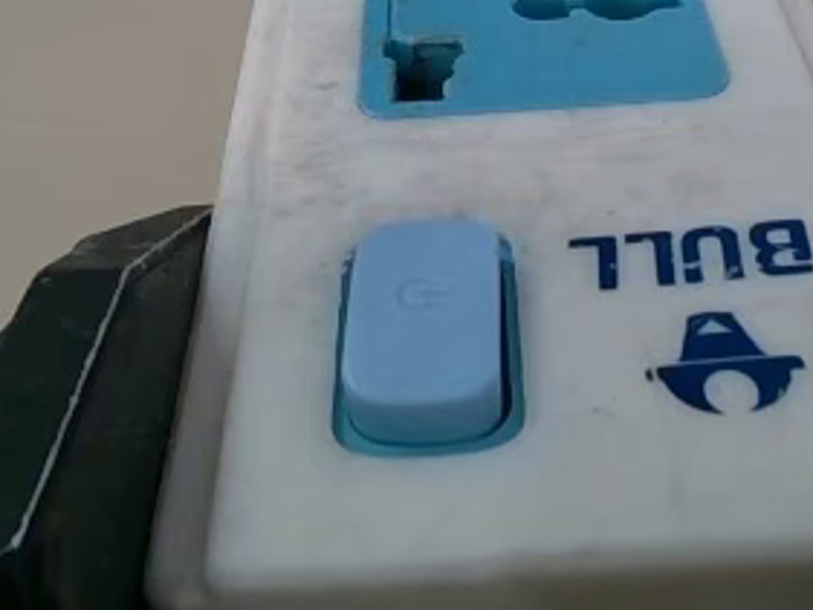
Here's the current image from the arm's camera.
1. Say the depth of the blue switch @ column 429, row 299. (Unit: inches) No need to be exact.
3 in
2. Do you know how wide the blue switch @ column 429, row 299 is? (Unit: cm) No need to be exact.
1 cm
